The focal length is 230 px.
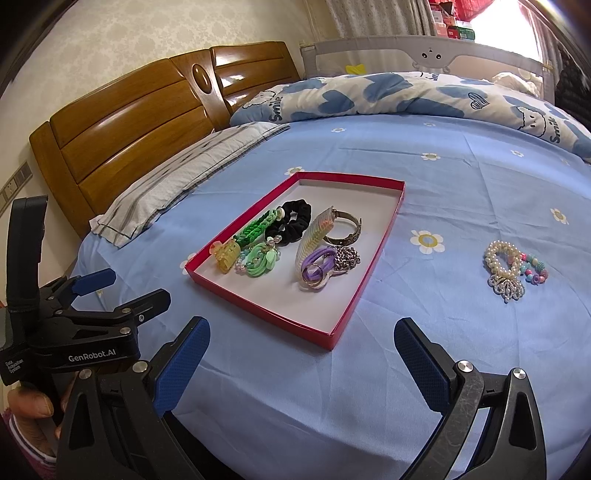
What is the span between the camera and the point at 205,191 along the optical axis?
536 millimetres

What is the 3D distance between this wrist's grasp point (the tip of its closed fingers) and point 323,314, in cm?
9.1

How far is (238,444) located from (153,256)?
1.163 feet

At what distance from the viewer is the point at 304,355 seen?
0.608ft

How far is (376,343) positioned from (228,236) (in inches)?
9.76

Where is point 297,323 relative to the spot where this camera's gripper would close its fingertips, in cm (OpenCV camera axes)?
(-0.4, 2.0, 5.0)

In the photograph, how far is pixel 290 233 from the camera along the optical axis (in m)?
0.305

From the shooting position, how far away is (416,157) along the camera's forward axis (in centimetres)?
43.4

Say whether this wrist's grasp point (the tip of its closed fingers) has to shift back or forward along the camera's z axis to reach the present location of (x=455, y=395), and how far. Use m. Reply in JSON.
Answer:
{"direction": "back", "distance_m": 0.077}

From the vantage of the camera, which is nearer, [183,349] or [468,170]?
[183,349]

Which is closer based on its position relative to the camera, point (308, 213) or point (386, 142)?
point (308, 213)

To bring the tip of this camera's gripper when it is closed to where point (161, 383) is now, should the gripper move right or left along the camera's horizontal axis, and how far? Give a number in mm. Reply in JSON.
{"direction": "left", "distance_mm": 49}

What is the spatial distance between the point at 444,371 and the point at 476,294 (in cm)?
18.1

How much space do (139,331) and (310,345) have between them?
0.236m

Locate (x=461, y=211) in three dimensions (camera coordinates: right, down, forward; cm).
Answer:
(24.7, -6.6, 28.1)

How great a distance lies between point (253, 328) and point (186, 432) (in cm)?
13.1

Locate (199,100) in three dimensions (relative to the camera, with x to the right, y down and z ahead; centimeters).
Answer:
(-50.6, -77.0, 87.0)

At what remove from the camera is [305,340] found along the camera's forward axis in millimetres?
196

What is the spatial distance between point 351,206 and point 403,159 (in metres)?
0.219

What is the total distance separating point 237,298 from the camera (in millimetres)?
219

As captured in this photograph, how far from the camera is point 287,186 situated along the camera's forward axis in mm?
417

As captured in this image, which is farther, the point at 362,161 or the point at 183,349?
the point at 362,161

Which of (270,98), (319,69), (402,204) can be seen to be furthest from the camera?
(319,69)

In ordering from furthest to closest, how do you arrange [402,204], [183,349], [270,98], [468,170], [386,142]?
1. [270,98]
2. [386,142]
3. [468,170]
4. [402,204]
5. [183,349]

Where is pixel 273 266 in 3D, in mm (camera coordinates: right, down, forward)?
(-33, 15, 278)

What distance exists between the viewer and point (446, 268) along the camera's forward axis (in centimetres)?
21.9

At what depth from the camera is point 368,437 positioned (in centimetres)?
11.9
